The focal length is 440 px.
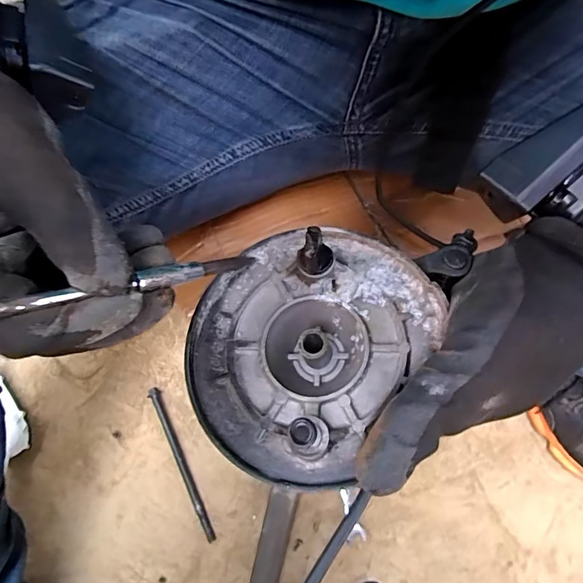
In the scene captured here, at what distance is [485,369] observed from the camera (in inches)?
6.61

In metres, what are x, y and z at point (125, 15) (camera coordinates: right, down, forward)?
(-0.105, -0.175, 0.281)

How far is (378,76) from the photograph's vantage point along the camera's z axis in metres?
0.283

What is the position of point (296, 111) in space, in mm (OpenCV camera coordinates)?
(3, -125, 307)

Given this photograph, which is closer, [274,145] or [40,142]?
[40,142]

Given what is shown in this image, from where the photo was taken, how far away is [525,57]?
0.269m

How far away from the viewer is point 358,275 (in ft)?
0.751

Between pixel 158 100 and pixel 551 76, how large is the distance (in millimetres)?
246

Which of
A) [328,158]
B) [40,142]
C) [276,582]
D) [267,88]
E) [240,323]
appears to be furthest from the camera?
[276,582]

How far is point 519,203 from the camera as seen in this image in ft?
0.655

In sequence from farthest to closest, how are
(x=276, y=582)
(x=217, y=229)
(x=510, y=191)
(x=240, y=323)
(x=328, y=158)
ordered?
(x=276, y=582)
(x=217, y=229)
(x=328, y=158)
(x=240, y=323)
(x=510, y=191)

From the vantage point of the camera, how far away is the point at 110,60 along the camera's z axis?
0.890 ft

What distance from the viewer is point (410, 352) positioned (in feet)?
0.688

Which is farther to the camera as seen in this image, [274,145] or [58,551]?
[58,551]

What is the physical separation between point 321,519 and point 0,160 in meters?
0.511

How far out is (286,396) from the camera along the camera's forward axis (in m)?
0.211

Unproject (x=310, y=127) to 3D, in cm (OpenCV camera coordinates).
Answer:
(1.4, -11.7, 31.4)

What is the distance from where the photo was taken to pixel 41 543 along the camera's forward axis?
51.7cm

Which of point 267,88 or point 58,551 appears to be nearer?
point 267,88

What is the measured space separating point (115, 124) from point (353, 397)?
23.1 centimetres

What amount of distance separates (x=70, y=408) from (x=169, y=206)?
1.183ft

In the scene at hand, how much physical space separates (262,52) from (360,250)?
153mm

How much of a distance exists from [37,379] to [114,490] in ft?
0.572
